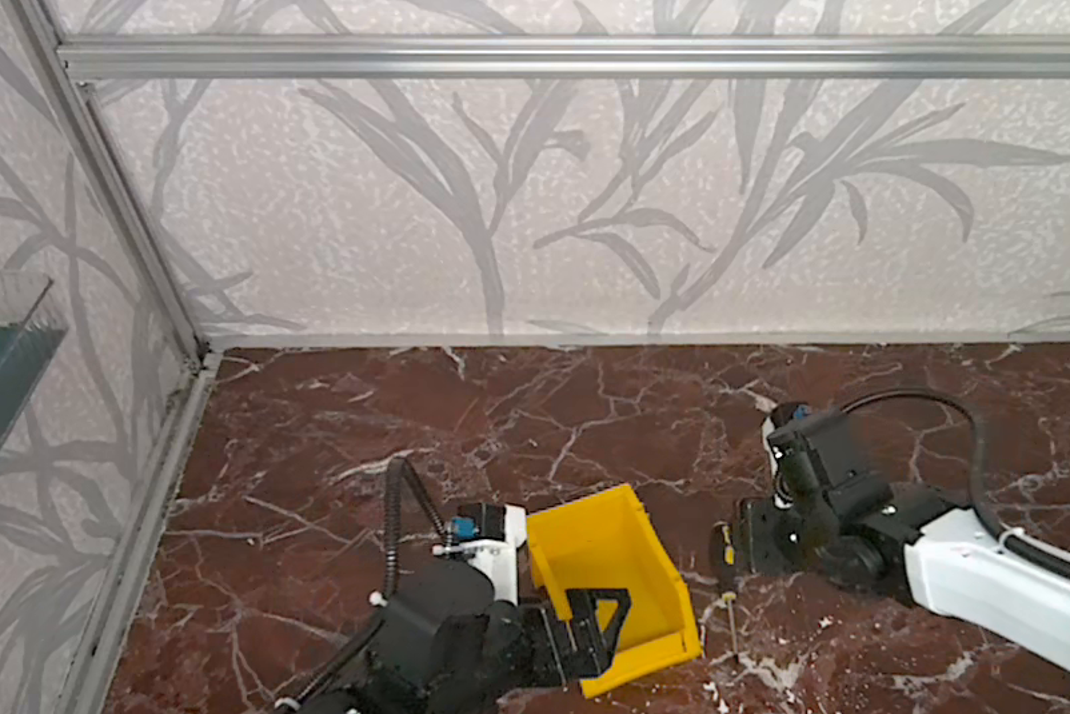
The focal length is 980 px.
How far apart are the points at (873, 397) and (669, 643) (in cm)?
30.2
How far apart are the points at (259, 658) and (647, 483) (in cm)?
44.3
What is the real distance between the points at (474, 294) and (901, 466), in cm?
55.6
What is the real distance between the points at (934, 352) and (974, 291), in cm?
9.5
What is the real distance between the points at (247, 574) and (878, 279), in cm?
81.2
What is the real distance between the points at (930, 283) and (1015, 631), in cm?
71.8
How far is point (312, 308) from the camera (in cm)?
124.3
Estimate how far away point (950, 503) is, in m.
0.67
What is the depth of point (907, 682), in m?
0.95
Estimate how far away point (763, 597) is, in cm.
100.8
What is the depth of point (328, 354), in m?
1.24
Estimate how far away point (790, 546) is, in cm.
80.9
